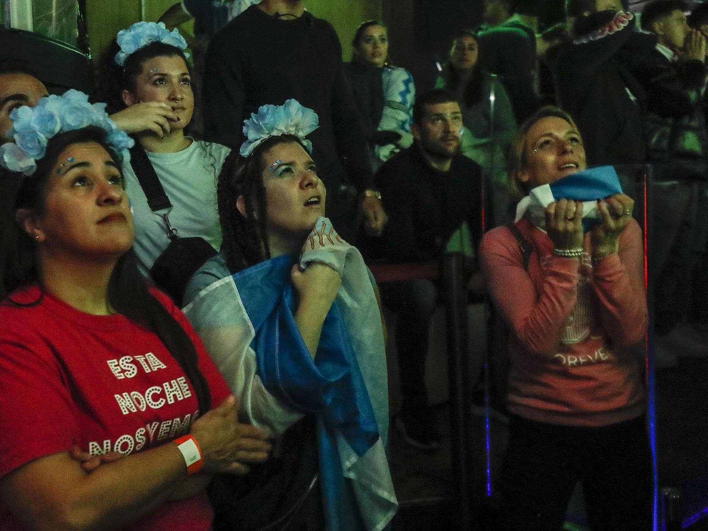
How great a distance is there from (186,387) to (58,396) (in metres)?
0.22

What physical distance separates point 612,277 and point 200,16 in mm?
1210

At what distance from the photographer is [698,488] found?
2193 mm

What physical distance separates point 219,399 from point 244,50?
39.1 inches

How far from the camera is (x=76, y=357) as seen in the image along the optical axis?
109 cm

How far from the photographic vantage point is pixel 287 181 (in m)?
1.53

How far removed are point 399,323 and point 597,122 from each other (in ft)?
2.79

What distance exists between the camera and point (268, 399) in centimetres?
142

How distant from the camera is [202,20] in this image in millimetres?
1993

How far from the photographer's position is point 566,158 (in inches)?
71.3

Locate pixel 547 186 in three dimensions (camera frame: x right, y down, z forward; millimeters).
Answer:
(429, -176, 1720)

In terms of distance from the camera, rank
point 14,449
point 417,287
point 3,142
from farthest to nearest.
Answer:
point 417,287
point 3,142
point 14,449

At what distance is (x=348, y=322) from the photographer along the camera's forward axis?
1538mm

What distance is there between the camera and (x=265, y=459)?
54.0 inches

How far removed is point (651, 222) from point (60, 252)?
134 cm

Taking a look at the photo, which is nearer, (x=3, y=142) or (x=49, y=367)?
(x=49, y=367)

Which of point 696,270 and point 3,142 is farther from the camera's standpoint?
point 696,270

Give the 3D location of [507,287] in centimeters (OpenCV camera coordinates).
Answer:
(34, 5, 173)

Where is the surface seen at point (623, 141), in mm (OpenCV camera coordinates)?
(829, -381, 2385)

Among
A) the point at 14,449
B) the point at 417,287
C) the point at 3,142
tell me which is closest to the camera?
the point at 14,449

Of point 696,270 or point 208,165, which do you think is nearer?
point 208,165

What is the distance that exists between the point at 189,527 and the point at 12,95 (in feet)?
2.86

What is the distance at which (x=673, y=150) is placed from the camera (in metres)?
2.54
